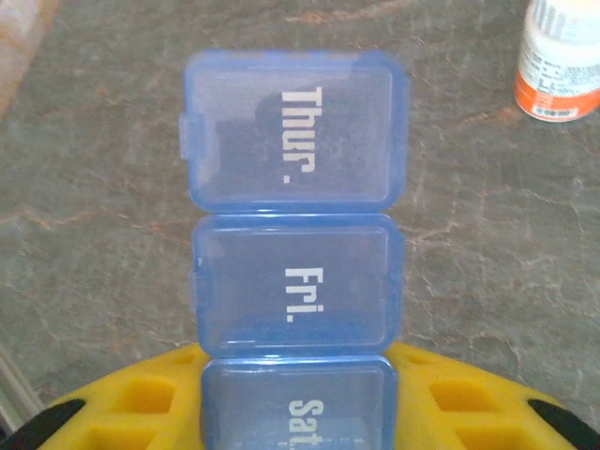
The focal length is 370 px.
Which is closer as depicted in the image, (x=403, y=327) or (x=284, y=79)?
(x=284, y=79)

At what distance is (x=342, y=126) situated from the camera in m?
0.063

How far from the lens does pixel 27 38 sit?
503mm

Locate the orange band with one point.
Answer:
(553,100)

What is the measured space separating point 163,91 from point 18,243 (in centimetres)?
23.1

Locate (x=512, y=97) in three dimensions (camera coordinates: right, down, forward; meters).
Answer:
(0.119, -0.071, 0.208)

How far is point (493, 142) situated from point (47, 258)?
1.315 ft

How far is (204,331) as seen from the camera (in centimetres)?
7.0

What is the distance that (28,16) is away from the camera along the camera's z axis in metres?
0.506

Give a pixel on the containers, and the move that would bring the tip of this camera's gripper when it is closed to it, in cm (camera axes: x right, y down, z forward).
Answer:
[298,281], offset (-0.1, -2.4, -2.5)

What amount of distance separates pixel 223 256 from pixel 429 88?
0.208m

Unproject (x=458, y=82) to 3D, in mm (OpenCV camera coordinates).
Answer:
(95, -86, 222)

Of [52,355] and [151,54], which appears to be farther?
[151,54]

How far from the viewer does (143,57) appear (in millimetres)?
362

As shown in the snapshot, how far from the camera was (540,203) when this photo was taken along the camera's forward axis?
0.190 meters

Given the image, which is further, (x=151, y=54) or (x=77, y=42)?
(x=77, y=42)

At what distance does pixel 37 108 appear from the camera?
0.429 meters

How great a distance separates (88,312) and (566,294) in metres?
0.349

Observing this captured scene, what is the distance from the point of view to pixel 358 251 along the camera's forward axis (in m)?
0.068
